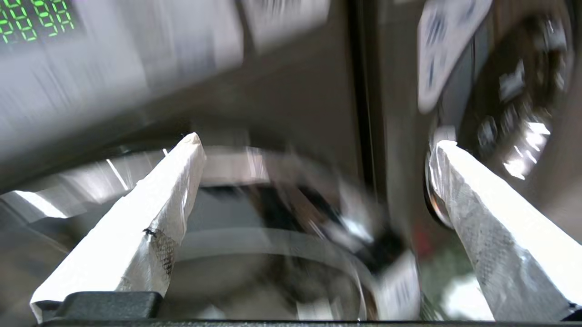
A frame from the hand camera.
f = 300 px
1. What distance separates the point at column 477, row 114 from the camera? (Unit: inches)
around 22.0 inches
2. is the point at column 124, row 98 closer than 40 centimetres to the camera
yes
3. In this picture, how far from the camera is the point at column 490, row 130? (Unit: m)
around 0.610 metres
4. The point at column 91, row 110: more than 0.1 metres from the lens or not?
yes
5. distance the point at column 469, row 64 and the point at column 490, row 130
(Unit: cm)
around 19.9 centimetres
